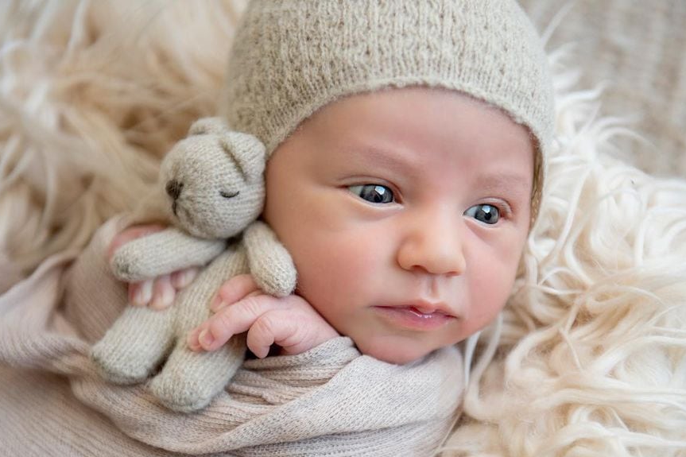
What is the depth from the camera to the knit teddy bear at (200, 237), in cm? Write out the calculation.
Edges: (250, 133), (120, 385)
True size parallel to the image plane ≈ 9.3 cm
Size in pixels = √((250 - 120)² + (385 - 133)²) = 284 px
Focal length ≈ 1230 px
Distance from the camera = focal length × true size / size in pixels = 1230 × 9.3 / 284 = 40.3 cm
